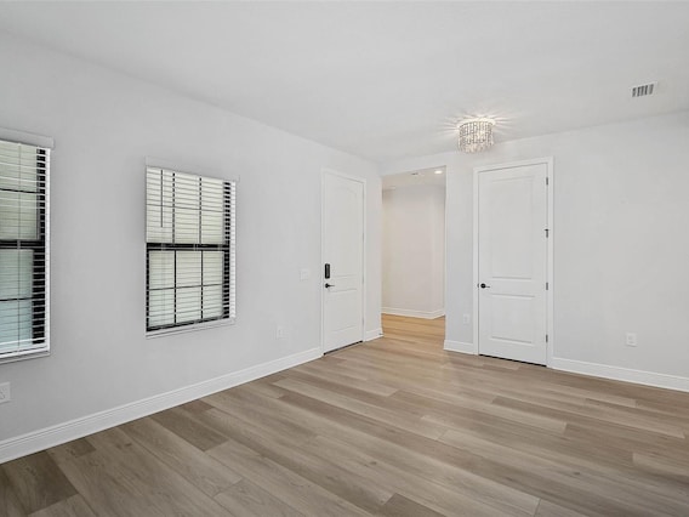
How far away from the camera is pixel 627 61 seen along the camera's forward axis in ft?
8.57

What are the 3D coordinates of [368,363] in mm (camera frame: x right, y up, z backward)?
(272, -1206, -4366)

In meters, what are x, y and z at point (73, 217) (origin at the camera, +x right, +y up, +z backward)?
(-1.85, 0.28, -2.60)

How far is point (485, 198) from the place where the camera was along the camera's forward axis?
465cm

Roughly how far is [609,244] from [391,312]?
4533 mm

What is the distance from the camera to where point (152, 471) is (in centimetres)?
222

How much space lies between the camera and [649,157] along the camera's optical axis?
366cm

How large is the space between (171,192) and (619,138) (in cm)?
429

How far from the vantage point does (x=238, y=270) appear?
367 cm

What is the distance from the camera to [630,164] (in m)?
3.76

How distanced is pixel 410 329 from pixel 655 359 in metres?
3.25

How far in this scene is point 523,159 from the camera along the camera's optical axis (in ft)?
14.3

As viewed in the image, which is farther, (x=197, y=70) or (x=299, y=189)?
(x=299, y=189)

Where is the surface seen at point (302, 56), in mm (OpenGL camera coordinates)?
(-284, 1373, -2584)

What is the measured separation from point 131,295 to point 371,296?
3.33 meters

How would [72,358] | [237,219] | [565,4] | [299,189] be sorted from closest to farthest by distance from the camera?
[565,4]
[72,358]
[237,219]
[299,189]

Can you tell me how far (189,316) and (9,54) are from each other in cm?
211

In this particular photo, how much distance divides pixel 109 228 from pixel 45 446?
1478mm

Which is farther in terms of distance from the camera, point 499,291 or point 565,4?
point 499,291

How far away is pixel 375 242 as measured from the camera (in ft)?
18.4

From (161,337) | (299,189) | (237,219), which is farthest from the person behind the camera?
(299,189)

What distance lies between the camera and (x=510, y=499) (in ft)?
6.41

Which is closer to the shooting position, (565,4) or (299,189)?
(565,4)
